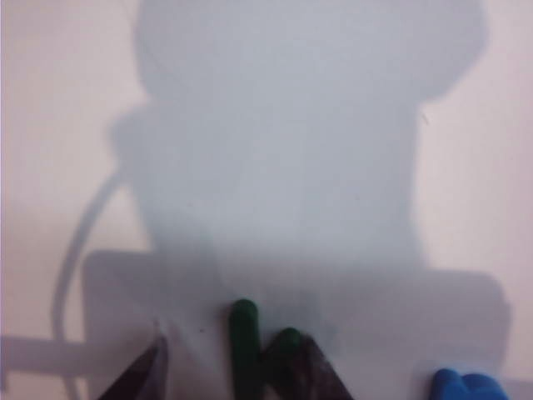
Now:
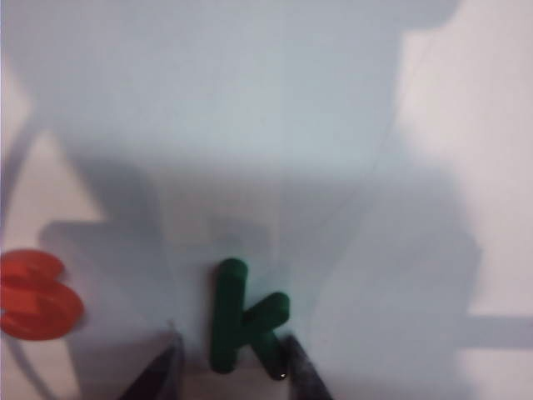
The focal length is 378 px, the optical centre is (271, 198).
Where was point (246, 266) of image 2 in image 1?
moved
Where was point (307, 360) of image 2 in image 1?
on the gripper
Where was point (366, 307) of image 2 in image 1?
out of view
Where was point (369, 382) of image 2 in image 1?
out of view
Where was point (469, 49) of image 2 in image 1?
out of view
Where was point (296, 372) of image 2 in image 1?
on the gripper
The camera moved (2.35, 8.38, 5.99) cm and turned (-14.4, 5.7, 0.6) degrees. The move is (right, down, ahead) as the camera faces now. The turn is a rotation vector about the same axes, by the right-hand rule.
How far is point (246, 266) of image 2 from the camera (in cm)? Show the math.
In image 1: it moved, so can't triangulate
Depth by eye ≈ 8.3 cm
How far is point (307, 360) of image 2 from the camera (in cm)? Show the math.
In image 1: it moves with the camera, so can't triangulate
Depth by eye ≈ 8.7 cm
